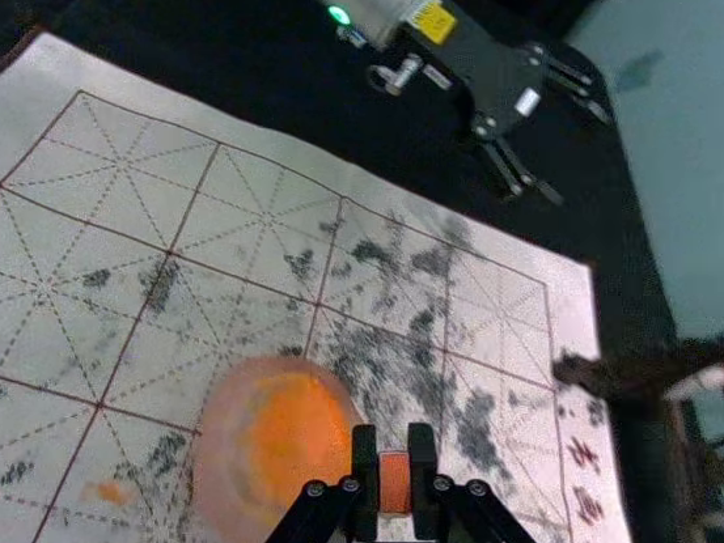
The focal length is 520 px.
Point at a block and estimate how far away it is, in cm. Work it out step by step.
Location: (396, 480)
Edge pixels: (394, 452), (394, 514)
Apparent size = 514 - 452 = 62 px
Actual size ≈ 1.7 cm
Depth = focal length * actual size / apparent size = 520 * 1.7 / 62 = 14.3 cm
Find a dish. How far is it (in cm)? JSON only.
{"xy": [266, 450], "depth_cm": 27.3}
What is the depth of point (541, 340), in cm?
41.7
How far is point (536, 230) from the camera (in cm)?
48.8
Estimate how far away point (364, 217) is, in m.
0.403
